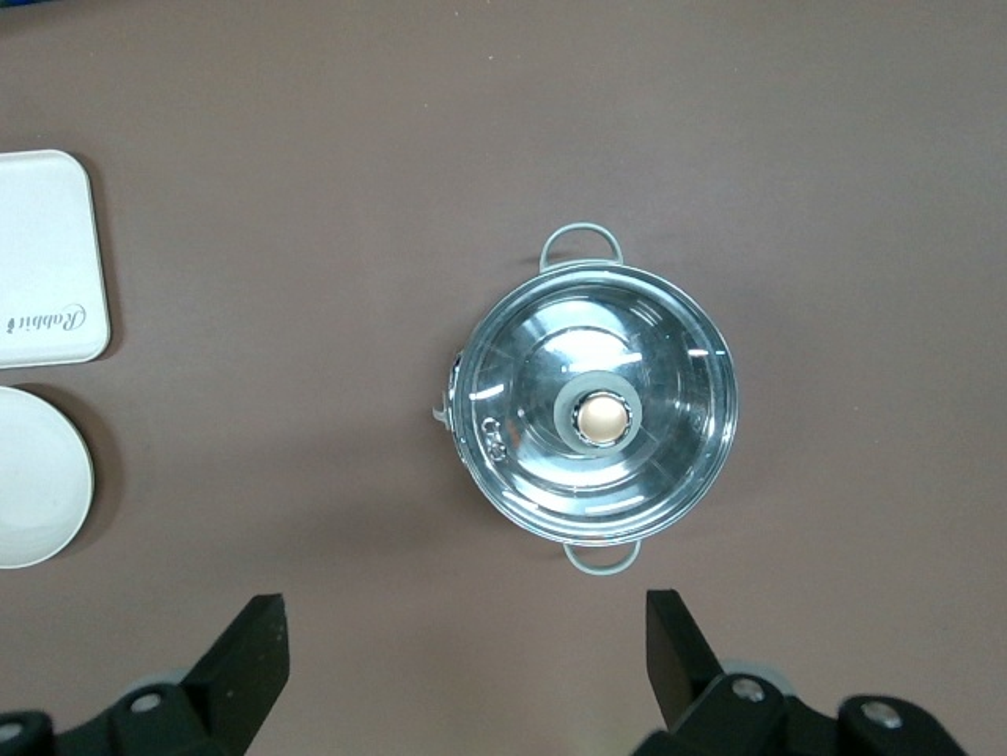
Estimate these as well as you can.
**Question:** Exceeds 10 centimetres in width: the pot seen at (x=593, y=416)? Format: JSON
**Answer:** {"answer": true}

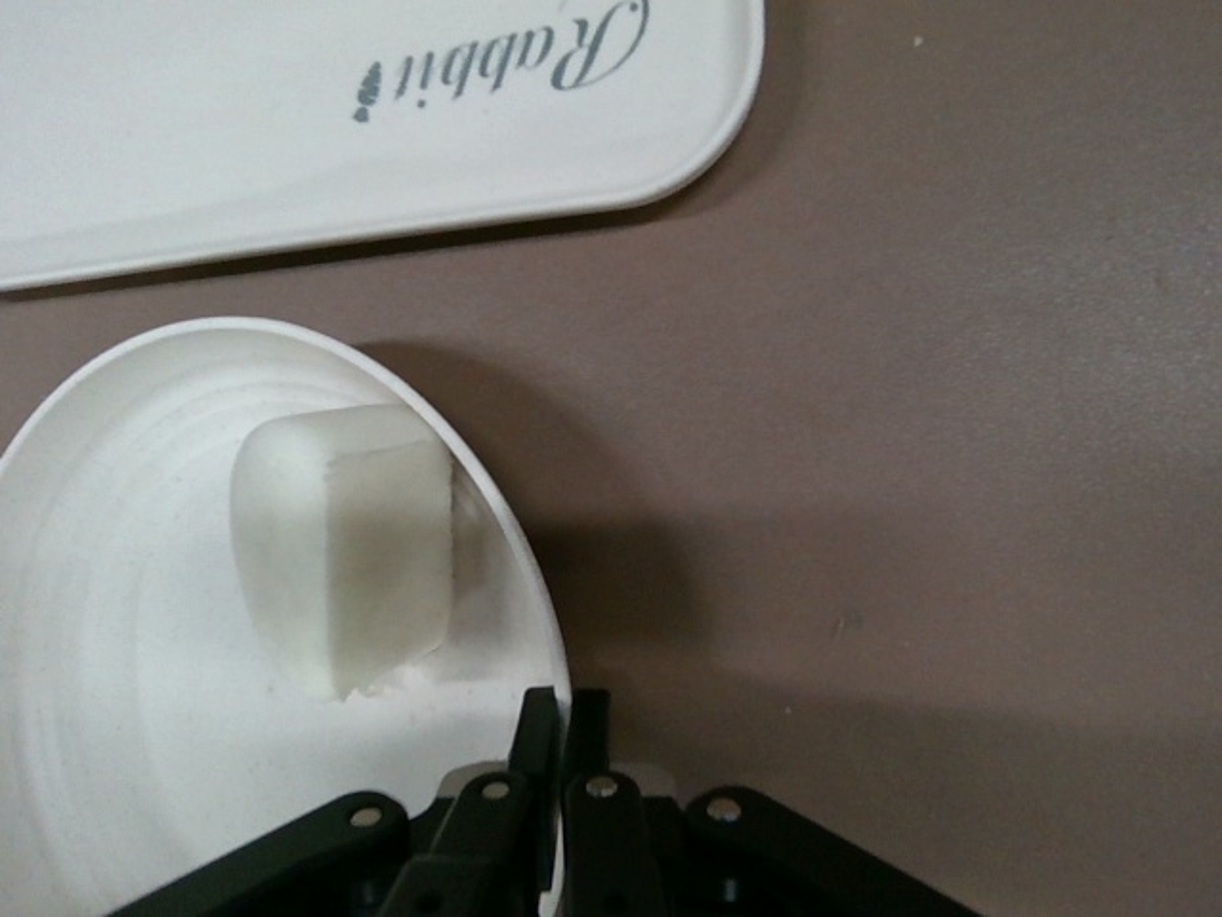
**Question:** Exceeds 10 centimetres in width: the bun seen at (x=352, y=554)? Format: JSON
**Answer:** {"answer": false}

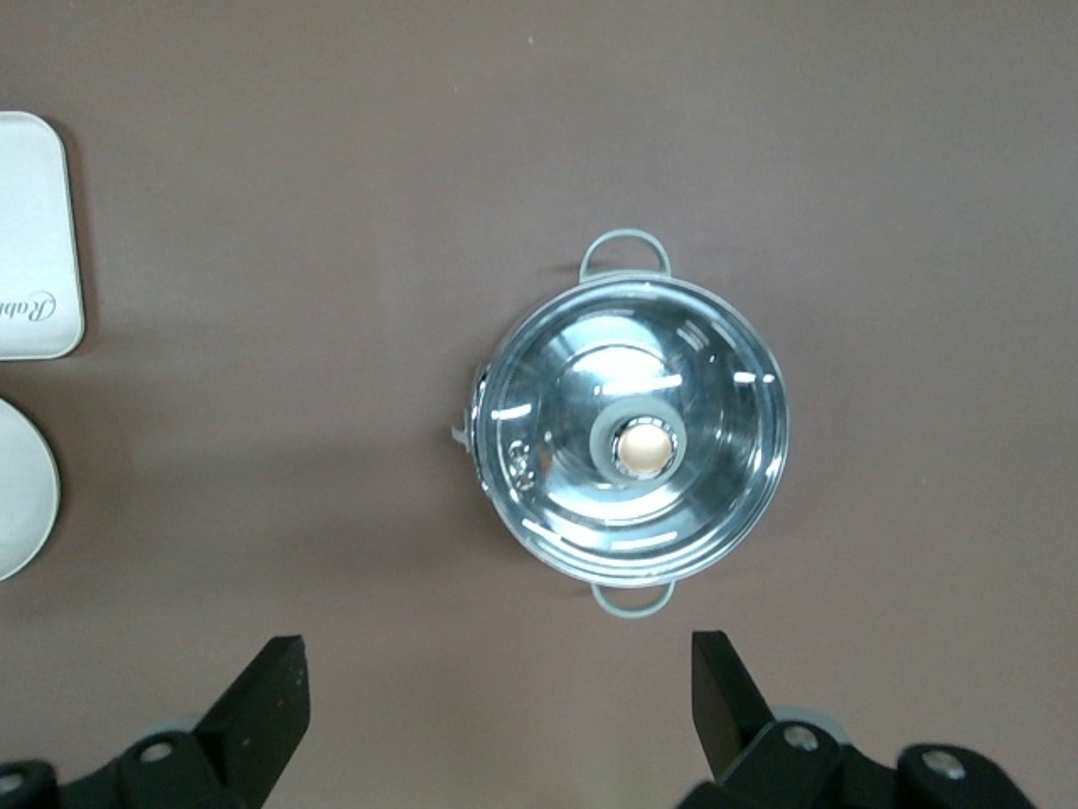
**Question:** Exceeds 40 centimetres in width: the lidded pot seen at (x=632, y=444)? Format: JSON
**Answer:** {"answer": false}

